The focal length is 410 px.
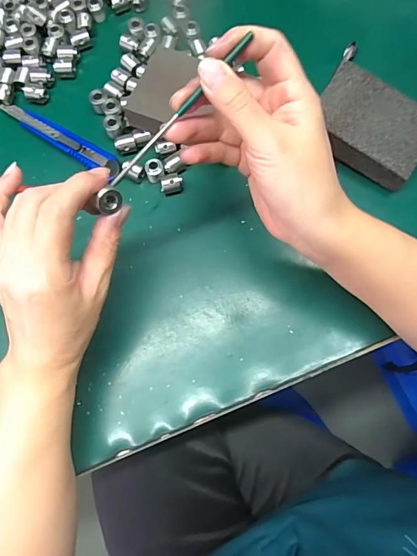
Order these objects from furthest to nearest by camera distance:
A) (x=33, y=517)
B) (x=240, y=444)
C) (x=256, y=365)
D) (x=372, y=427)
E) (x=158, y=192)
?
1. (x=372, y=427)
2. (x=240, y=444)
3. (x=158, y=192)
4. (x=256, y=365)
5. (x=33, y=517)

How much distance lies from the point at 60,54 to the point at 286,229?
281 millimetres

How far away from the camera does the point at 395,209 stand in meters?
0.48

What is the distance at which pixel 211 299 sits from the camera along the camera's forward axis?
0.34 m

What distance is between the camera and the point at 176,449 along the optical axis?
0.36 meters

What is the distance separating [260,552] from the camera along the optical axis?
0.26m

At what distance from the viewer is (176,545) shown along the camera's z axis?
14.59 inches

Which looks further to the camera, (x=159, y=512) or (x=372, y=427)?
(x=372, y=427)

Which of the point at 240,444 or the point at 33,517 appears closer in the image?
the point at 33,517

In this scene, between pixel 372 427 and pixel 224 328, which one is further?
pixel 372 427

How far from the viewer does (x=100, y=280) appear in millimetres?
249

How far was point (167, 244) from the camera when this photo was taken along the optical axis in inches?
13.75

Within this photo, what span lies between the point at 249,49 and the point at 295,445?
386 mm

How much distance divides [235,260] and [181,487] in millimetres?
207

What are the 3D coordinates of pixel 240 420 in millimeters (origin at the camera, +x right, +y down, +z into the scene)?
(35, 155, 454)

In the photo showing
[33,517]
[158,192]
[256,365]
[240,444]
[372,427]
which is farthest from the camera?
[372,427]

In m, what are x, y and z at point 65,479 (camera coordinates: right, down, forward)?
(-0.096, 0.135, 0.280)

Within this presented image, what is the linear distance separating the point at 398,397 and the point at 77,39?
0.95 meters

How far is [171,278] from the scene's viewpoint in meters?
0.34

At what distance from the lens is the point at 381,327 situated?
318 millimetres

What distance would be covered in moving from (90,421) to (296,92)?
27.0cm

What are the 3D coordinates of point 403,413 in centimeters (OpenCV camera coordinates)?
(44.9, 31.3, 96.2)

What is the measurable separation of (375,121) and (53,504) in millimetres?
370
